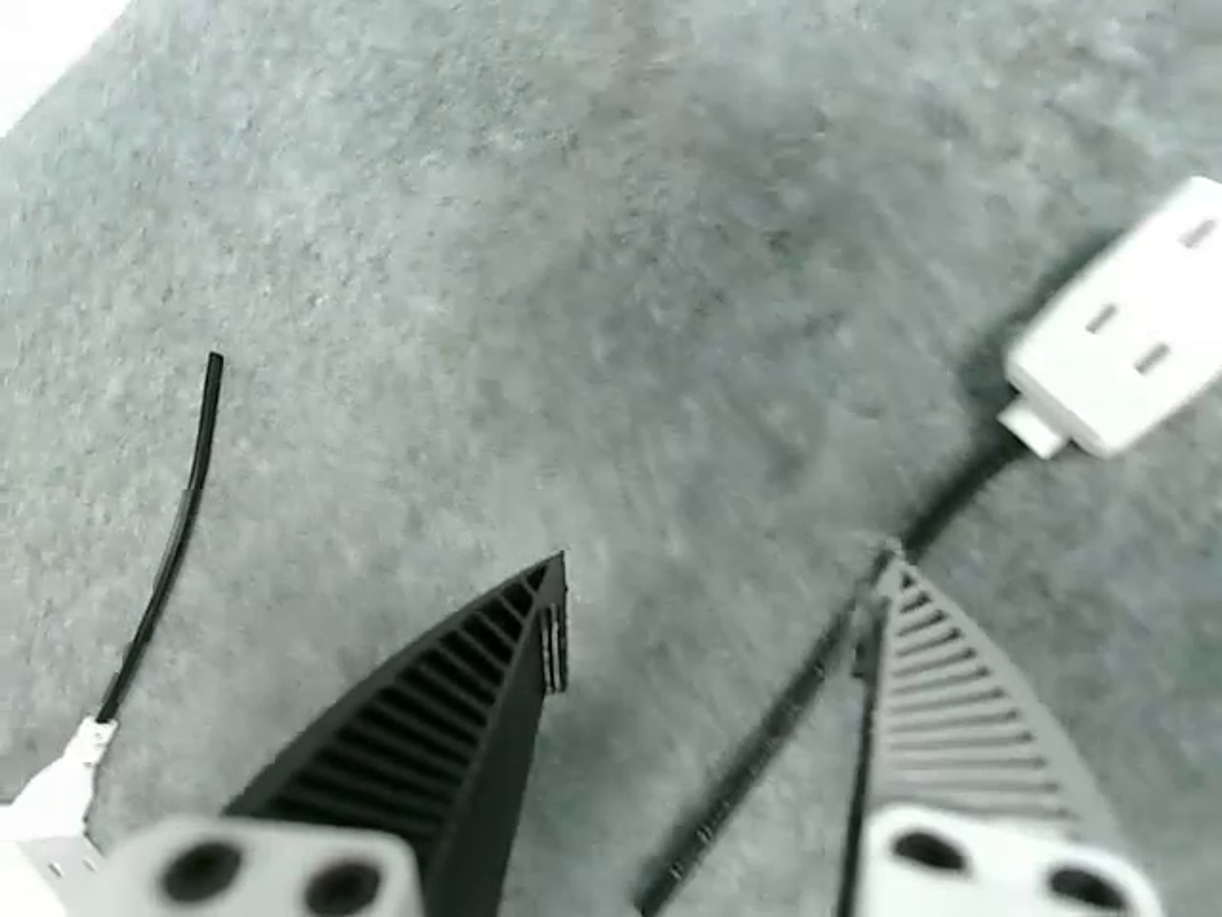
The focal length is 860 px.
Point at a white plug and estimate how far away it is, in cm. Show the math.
Position in the image: (1127, 344)
Endpoints: (1082, 271), (1193, 397)
Size in pixels = sqrt((1193 - 1082)**2 + (397 - 271)**2) = 168 px
Real size ~ 3.2 cm
Distance = focal length * real size / size in pixels = 860 * 3.2 / 168 = 16.4 cm
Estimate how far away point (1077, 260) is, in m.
0.18
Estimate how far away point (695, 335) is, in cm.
22.1
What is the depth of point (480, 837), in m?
0.09
